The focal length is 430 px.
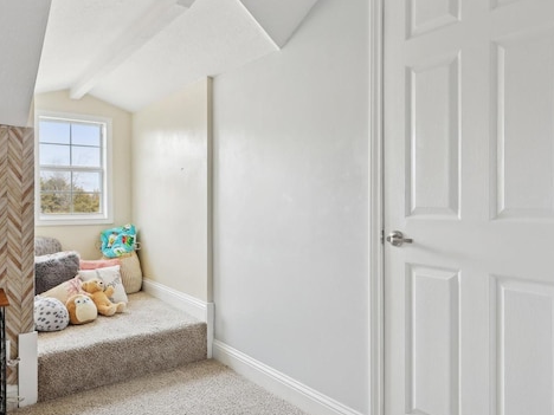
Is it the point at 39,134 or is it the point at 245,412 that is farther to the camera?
the point at 39,134

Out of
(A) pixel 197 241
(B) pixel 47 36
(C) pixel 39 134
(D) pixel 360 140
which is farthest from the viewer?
(C) pixel 39 134

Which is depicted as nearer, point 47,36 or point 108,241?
point 47,36

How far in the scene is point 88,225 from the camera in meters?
3.86

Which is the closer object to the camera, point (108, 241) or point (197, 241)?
point (197, 241)

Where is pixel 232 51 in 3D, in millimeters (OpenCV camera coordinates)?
(-277, -963, 2607)

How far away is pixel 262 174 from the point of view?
256cm

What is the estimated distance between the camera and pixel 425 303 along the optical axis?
1.76 m

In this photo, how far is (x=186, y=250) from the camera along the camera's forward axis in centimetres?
322

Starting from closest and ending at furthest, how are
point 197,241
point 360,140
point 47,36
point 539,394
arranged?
point 539,394, point 360,140, point 47,36, point 197,241

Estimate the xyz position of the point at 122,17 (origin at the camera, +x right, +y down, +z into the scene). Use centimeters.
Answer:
(-88, -108, 235)

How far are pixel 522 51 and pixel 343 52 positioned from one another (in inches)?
31.3

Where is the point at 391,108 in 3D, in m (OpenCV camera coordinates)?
(0.48, -0.43, 1.86)

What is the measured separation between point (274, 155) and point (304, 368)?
118cm

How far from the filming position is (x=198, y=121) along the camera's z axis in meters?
3.03

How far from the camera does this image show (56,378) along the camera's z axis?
91.0 inches

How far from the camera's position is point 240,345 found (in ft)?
8.97

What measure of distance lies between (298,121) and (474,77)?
919mm

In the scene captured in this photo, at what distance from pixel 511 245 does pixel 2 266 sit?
92.9 inches

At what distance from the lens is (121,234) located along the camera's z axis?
3.88 metres

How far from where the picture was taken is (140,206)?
3.94 metres

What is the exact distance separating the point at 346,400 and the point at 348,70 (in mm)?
1562

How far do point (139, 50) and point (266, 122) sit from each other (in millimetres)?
1063
